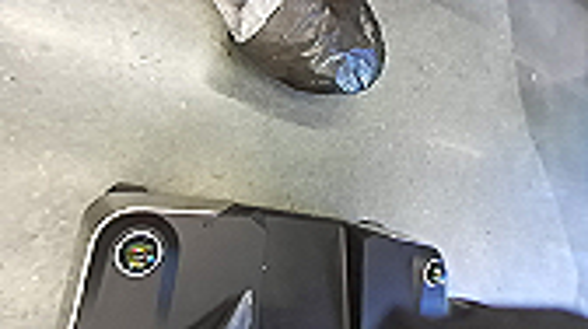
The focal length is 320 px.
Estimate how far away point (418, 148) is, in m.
1.066
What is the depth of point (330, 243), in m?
0.601
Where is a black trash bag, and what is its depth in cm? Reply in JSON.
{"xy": [309, 40], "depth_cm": 62.0}
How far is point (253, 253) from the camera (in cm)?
47.2
